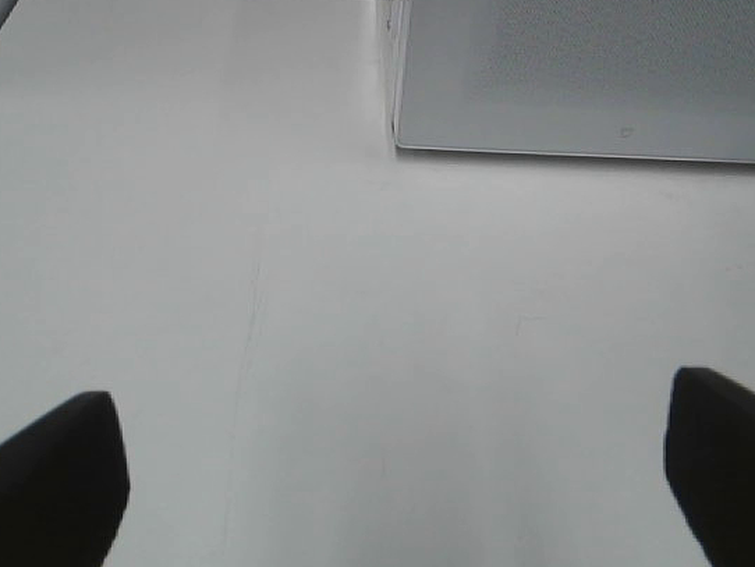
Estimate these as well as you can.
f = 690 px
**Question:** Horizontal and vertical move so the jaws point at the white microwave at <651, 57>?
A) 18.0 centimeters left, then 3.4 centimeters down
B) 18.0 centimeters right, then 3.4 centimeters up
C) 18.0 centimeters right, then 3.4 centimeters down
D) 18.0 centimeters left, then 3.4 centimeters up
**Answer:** B

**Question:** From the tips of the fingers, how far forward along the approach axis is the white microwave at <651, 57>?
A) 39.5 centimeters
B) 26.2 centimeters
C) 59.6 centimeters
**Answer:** A

